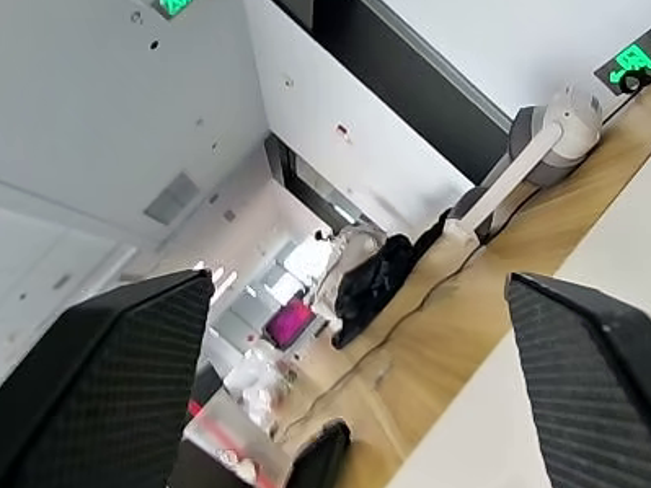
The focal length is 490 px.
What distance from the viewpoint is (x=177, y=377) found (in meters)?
0.087

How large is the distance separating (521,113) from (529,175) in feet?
0.331

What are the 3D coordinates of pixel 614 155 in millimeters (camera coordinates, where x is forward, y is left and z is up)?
(579, -353, 108)

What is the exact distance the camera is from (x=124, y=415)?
0.072 m

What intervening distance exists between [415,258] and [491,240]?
1.601 ft

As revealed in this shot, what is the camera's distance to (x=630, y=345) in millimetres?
61

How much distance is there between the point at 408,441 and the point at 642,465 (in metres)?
0.460

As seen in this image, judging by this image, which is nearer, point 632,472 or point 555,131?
point 632,472

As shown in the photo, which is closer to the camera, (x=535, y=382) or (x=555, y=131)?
(x=535, y=382)

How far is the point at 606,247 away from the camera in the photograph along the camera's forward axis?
1.362 ft

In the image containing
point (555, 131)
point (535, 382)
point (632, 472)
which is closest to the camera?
point (632, 472)

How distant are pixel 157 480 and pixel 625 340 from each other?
2.85 inches

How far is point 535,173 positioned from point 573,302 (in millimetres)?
662

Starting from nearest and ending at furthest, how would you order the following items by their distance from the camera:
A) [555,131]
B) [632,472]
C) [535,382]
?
[632,472]
[535,382]
[555,131]

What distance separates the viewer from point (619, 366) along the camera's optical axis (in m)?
0.059

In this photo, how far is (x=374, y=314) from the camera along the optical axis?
3.948 feet

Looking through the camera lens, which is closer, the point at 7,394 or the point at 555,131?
the point at 7,394

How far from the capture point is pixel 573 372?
0.230 ft

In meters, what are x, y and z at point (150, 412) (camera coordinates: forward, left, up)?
(0.078, 0.027, -0.026)

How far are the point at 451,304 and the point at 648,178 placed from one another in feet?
1.054

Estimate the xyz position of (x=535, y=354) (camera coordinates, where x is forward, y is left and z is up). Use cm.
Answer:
(8.5, -3.8, -2.0)

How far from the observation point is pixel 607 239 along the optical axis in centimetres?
42.6

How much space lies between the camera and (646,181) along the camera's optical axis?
44.4 centimetres
